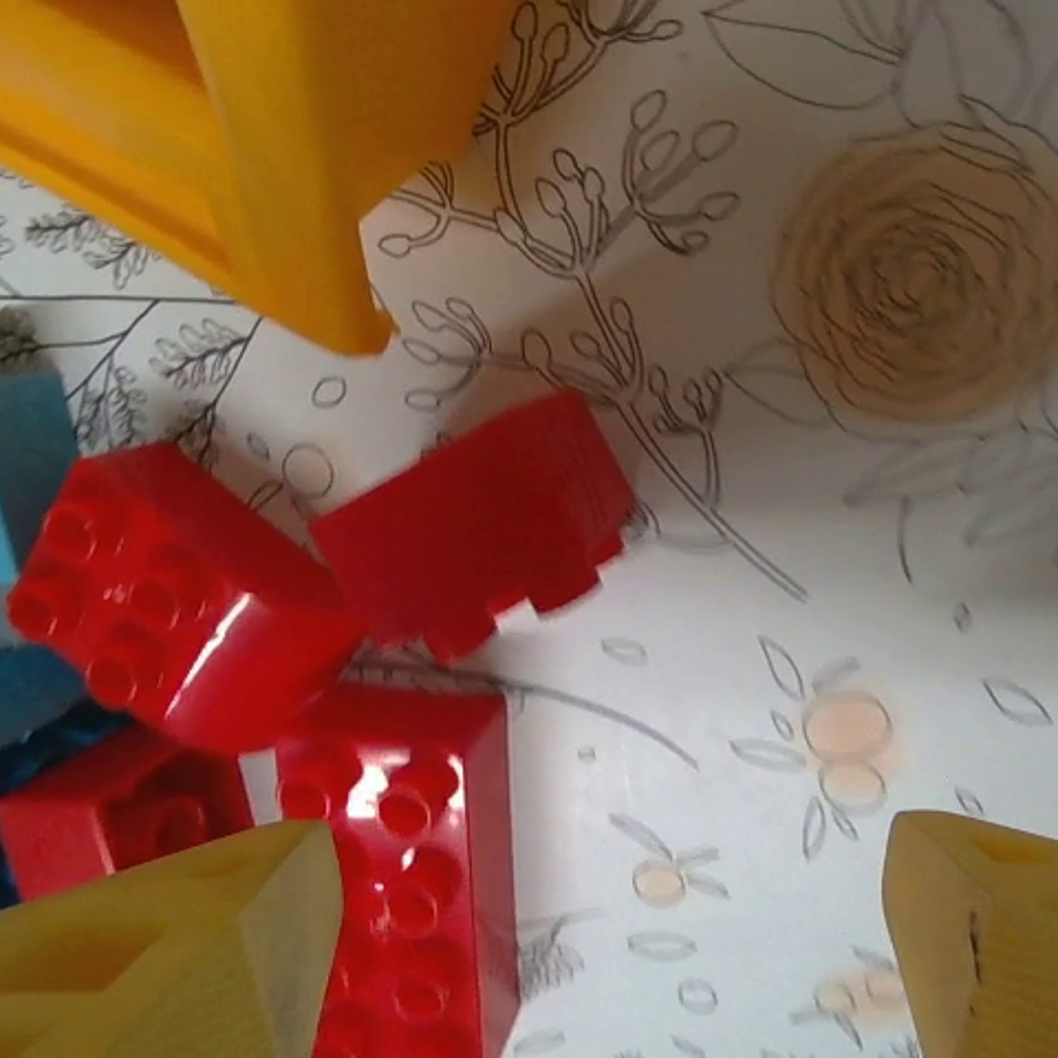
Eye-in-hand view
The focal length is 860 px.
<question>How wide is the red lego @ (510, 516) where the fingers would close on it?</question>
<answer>About 2.0 cm.</answer>
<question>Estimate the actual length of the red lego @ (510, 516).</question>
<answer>About 4.2 cm.</answer>
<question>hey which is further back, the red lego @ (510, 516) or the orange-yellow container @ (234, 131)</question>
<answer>The red lego.</answer>
